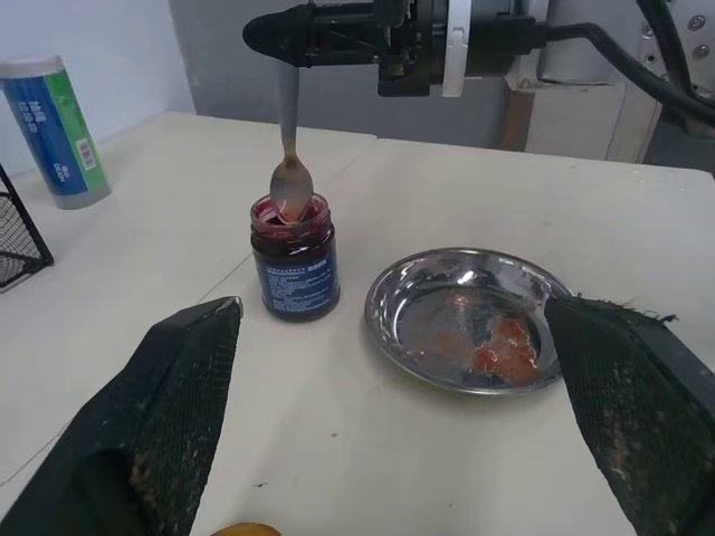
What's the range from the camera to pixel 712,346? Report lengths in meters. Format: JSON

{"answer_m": 0.275}

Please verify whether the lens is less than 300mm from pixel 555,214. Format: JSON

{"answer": false}

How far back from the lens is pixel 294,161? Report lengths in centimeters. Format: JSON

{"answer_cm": 26.9}

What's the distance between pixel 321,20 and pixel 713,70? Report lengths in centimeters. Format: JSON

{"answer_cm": 17.6}

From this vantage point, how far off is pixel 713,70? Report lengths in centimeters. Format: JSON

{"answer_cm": 18.4}

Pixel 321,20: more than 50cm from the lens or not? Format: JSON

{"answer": false}

